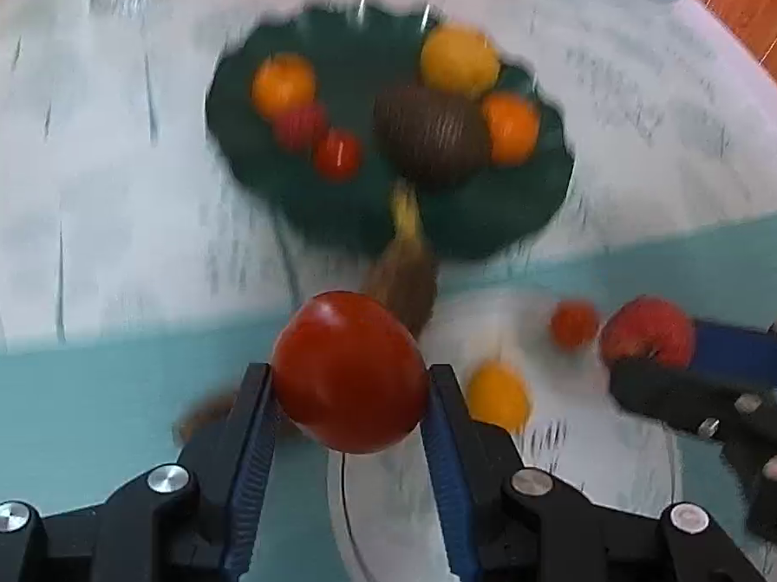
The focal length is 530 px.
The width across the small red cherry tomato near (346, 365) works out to three centimetres.
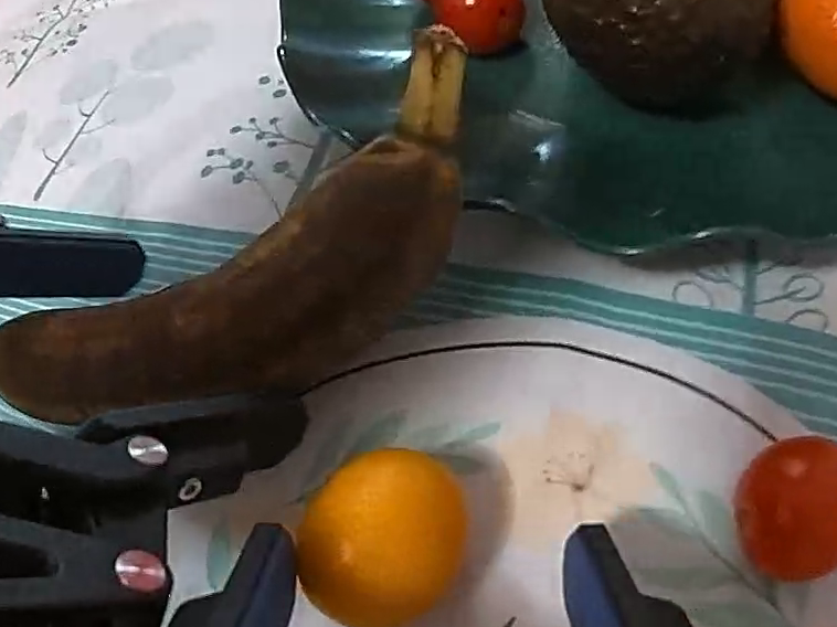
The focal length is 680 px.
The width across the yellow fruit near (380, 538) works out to three centimetres.
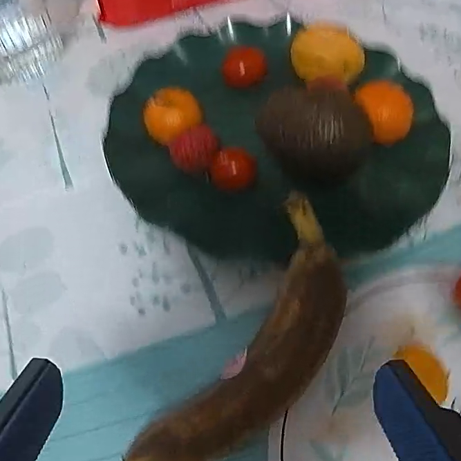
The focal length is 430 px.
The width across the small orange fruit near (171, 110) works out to four centimetres.
